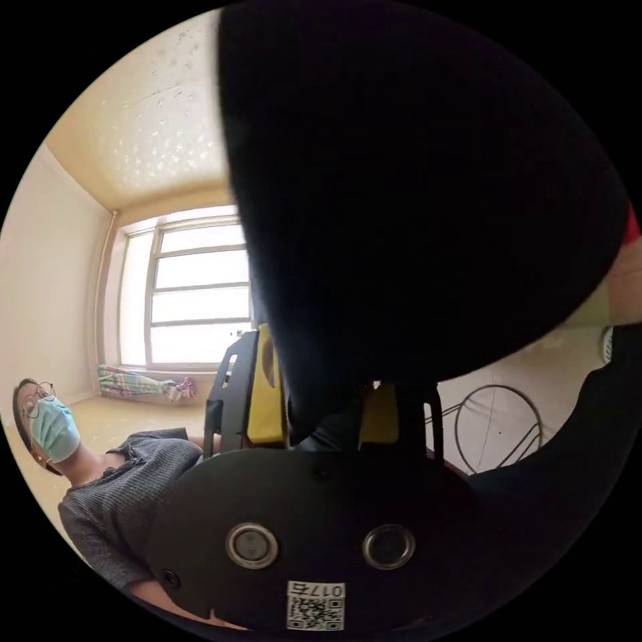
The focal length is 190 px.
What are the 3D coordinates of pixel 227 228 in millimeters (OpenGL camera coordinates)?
(-1225, 1327, -2173)

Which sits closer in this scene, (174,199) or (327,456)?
(327,456)

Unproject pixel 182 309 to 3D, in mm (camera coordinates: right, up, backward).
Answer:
(-1712, 219, -2016)

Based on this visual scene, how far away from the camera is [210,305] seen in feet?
6.856

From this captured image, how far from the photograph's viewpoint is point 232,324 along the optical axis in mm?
2106

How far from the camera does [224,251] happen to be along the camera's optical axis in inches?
84.72

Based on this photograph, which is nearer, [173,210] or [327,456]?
[327,456]

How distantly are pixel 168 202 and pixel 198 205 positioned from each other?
0.553 m

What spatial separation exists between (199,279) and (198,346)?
32.88 inches

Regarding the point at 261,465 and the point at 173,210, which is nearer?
the point at 261,465

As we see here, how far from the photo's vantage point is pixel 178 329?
6.479 feet

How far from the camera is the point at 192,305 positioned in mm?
2045

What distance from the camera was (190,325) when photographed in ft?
6.612

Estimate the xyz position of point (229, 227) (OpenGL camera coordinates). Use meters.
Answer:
(-1.210, 1.349, -2.179)

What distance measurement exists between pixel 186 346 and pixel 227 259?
1218 mm

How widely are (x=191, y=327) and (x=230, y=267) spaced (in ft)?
2.941

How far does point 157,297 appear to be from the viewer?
1.944 meters

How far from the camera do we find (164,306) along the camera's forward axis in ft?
6.431

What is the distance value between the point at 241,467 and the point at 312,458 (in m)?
0.022

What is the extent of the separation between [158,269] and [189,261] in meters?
0.507

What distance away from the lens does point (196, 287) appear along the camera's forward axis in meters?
2.053
